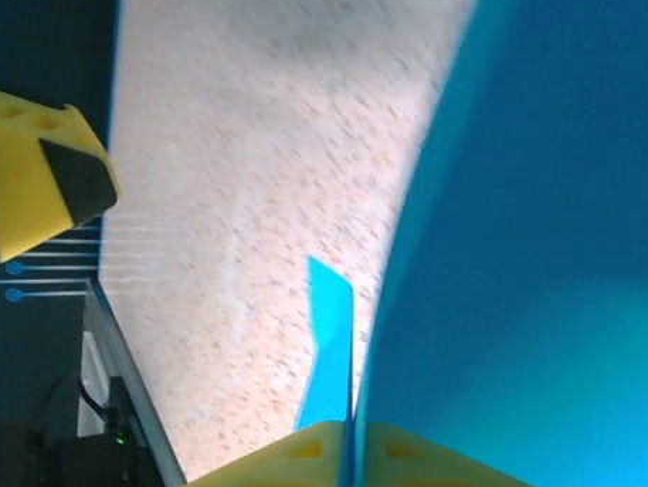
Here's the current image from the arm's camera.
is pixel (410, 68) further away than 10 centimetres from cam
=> Yes
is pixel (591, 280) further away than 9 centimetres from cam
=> Yes
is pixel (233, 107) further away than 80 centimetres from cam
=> No
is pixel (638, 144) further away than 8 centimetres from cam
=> Yes
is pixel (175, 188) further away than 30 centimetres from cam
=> Yes
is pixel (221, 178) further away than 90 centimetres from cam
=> No
